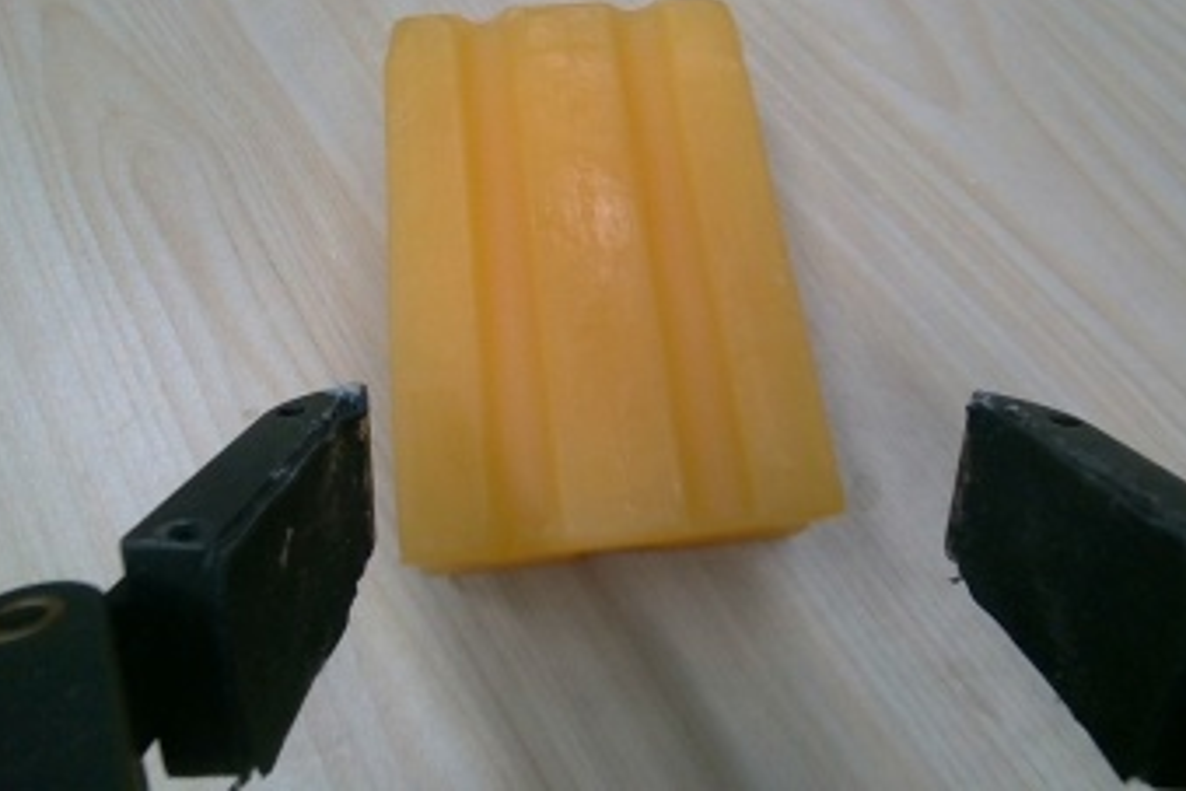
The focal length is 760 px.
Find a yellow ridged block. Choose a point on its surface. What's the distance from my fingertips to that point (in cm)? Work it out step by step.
Where the fingertips would meet: at (646, 414), depth ≈ 11.2 cm
Yellow ridged block: at (610, 411), depth ≈ 12.5 cm
Ahead = object depth - fingertip depth = 12.5 - 11.2 = 1.3 cm
Right of the fingertips ≈ -0.5 cm
Down from the fingertips ≈ 0.0 cm
Straight-line distance = √(ahead² + right² + down²) = √(1.3² + (-0.5)² + 0.0²) = 1.4 cm
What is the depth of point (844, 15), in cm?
18.8
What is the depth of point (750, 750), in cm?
13.6
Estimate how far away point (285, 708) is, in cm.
7.1
